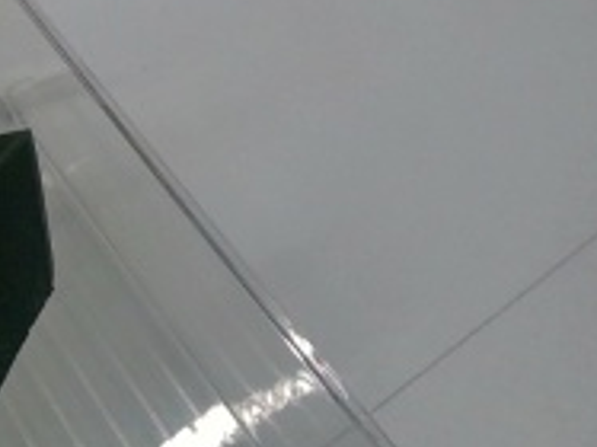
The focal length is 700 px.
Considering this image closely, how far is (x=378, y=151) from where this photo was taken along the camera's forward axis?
10.09 inches

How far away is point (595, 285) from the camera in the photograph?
0.772 ft

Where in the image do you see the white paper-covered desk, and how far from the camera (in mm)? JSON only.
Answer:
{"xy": [502, 39], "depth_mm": 301}

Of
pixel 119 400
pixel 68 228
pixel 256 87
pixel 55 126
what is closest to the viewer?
pixel 119 400

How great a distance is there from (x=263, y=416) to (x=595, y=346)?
10.9 cm

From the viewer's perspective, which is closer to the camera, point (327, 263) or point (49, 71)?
point (327, 263)

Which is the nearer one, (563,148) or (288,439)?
(288,439)

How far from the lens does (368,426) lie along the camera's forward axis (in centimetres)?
19.6

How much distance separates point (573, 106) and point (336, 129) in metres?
0.101

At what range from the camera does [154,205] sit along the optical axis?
230 millimetres

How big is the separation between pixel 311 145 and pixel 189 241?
2.37 inches

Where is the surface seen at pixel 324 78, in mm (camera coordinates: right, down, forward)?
(10, -57, 274)

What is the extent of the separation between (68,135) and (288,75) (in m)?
0.087

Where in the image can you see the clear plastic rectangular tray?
(138, 196)

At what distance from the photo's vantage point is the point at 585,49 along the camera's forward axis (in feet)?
1.000

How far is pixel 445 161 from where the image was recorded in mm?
258

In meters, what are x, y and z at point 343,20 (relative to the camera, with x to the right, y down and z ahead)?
(0.019, -0.086, 0.295)

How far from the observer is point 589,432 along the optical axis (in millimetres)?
205

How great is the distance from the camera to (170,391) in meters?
0.195
